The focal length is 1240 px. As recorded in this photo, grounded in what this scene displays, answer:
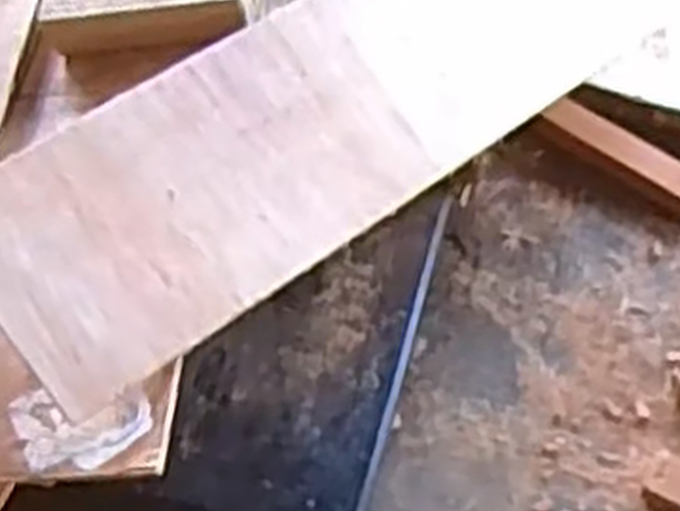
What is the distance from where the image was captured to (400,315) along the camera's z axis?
2.062 ft

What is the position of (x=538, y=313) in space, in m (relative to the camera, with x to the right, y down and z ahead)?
(0.104, 0.030, 0.650)

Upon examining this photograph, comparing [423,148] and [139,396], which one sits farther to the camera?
[423,148]

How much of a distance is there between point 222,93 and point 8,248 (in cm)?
12.3

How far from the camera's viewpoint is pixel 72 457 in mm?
522

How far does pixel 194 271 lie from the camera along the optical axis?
0.551m

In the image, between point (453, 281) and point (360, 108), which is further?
point (453, 281)

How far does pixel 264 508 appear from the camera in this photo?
568mm

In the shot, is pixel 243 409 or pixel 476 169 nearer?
pixel 243 409

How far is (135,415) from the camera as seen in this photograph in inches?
20.66

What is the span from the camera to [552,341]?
2.093 feet

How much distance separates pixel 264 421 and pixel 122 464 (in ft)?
0.311

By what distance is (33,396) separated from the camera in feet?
1.777

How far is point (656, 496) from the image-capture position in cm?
56.9

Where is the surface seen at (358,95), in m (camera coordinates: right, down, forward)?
(0.009, -0.078, 0.607)

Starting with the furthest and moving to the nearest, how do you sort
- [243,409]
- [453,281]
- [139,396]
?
1. [453,281]
2. [243,409]
3. [139,396]

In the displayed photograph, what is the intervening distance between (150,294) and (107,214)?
4.1 cm

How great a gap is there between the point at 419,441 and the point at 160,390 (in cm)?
14.0

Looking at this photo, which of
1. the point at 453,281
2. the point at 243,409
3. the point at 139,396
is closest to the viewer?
the point at 139,396

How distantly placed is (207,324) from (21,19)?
230mm

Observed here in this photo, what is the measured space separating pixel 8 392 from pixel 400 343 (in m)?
0.187

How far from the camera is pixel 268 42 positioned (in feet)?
1.982

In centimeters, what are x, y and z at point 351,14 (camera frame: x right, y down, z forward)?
(0.6, -12.2, 62.4)
